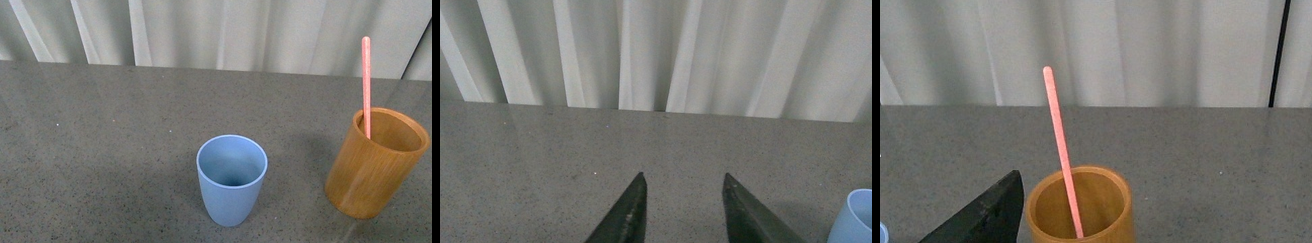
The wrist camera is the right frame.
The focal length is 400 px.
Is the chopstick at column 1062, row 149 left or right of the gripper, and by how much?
left 0.076 m

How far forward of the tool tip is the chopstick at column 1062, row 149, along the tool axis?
approx. 0.173 m

